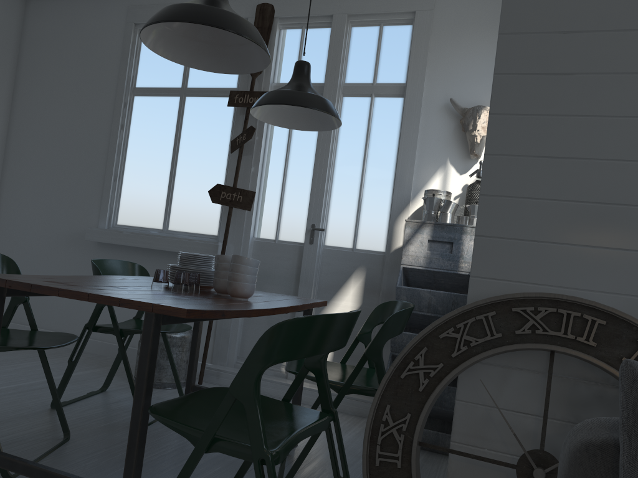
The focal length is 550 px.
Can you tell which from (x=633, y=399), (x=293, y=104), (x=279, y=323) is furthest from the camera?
(x=293, y=104)

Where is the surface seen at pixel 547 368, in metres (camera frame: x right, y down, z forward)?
(0.78, 0.40, 1.88)

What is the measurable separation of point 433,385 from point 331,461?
0.55m

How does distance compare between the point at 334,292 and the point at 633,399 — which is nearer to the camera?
the point at 633,399

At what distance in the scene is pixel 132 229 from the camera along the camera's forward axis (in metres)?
5.43

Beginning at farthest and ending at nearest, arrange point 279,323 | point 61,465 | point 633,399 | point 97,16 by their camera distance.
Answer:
point 97,16
point 61,465
point 279,323
point 633,399

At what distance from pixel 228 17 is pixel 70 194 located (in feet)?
12.6

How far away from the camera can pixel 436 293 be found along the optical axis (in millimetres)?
3628

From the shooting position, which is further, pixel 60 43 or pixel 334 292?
pixel 60 43

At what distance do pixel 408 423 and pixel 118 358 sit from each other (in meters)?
2.87

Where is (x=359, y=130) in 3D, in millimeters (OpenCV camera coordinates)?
(343, -1014, 4716)

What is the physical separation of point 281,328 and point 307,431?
53 centimetres

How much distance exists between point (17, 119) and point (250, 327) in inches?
141

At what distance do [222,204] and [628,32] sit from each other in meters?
3.50

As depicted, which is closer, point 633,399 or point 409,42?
point 633,399

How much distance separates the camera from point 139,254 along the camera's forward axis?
17.5ft

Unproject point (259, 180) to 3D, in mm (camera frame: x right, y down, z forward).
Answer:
(-537, -617, 4988)

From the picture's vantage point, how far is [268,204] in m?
4.96

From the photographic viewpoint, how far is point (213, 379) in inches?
188

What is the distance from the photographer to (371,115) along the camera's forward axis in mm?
4680

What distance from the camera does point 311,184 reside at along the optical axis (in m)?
4.83

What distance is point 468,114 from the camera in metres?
4.20

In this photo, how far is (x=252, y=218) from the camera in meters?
4.94
